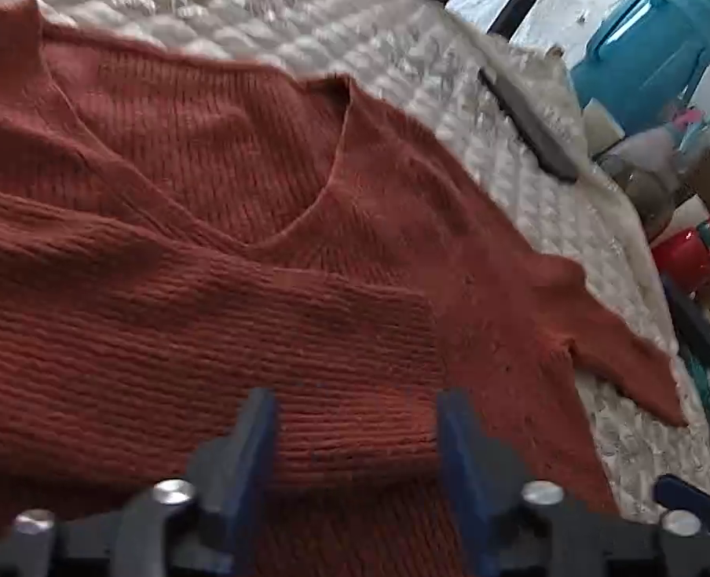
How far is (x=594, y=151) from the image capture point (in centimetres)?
59.6

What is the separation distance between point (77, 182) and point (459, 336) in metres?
0.167

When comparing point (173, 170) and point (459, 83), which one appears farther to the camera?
point (459, 83)

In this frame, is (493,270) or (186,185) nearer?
(186,185)

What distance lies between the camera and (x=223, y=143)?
0.638 ft

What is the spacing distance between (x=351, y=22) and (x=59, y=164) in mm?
323

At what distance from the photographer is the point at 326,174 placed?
8.52 inches

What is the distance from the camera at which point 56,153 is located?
13.7 cm

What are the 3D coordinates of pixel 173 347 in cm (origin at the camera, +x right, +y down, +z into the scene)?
(-4.9, 1.6, 12.2)

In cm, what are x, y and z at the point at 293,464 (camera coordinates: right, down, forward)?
(-1.6, 4.7, 12.2)

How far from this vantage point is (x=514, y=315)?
9.75 inches

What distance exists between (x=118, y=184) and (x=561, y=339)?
231 mm

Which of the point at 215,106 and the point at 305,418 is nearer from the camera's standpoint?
the point at 305,418

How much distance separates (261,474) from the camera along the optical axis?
9.4cm

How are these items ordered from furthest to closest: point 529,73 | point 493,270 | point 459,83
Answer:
point 529,73, point 459,83, point 493,270

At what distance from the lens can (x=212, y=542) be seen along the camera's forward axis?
6.9 cm

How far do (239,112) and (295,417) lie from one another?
0.482ft

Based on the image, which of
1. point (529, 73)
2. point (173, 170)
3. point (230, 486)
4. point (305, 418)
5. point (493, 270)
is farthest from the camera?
point (529, 73)

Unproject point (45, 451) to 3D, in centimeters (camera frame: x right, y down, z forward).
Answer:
(-7.0, 3.7, 8.8)

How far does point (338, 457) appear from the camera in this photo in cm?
12.9

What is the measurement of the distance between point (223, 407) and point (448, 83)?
40.0 cm

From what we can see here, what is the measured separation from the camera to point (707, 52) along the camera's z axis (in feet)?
1.714

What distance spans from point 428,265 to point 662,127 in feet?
1.905
